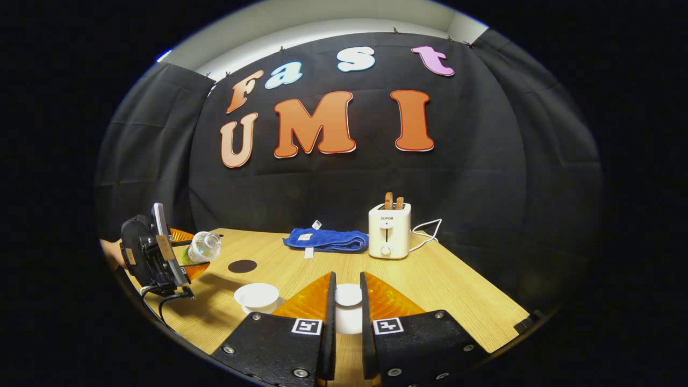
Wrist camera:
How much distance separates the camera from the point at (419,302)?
24.6 centimeters
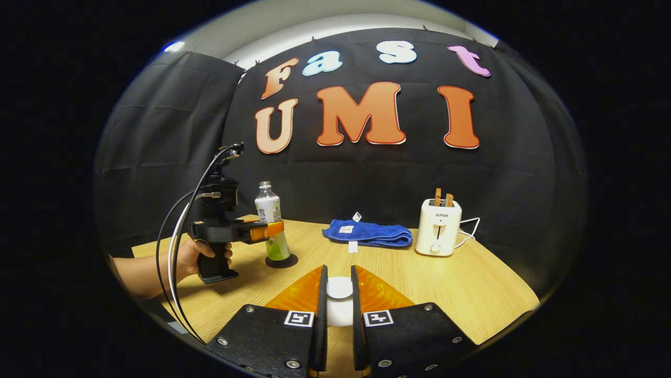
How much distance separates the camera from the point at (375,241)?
53.0 centimeters
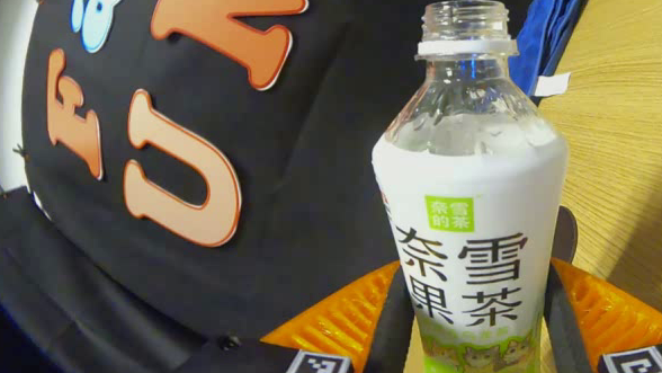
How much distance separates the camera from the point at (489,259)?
9.1 centimeters
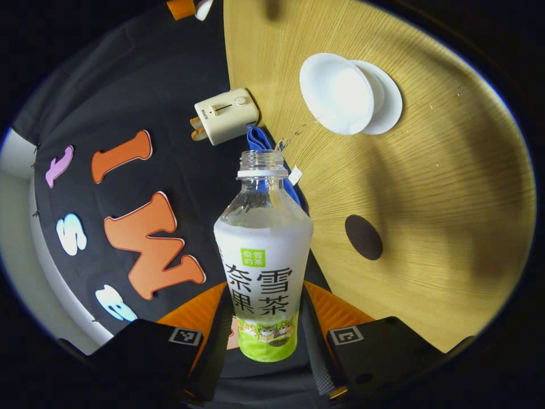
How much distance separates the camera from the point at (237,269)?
9.2 centimeters
